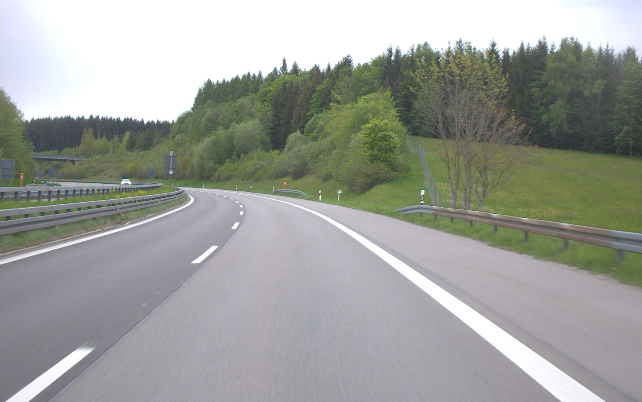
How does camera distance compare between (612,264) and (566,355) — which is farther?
(612,264)

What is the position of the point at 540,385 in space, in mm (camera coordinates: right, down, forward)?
(1688, 1425, 8735)

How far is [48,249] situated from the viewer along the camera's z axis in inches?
1049

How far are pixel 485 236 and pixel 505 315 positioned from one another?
19326 mm

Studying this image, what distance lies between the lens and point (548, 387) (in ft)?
28.4

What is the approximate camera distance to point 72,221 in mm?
33087

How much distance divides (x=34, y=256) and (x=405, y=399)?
57.5ft

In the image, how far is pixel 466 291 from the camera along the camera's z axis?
53.6ft

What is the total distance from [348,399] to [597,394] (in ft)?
6.07

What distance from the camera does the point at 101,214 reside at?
37.9 meters

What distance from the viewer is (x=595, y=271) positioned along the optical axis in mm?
20293

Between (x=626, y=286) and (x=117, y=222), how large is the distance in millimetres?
25566

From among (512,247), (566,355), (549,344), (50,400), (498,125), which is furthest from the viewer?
(498,125)

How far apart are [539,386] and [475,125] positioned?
53528 mm

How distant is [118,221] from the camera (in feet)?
132

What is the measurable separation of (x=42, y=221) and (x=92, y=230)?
18.2 feet

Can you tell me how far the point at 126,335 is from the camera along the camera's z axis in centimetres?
1144

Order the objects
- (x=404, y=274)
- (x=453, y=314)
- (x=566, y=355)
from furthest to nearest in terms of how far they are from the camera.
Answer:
(x=404, y=274) > (x=453, y=314) > (x=566, y=355)

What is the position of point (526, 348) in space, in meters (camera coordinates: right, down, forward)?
(1.94, 1.41, 10.71)

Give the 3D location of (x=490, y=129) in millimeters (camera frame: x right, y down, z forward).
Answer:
(9246, -3611, 61732)

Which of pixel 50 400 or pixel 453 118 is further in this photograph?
pixel 453 118

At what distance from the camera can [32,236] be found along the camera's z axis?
27.3m

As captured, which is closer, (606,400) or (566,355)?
(606,400)
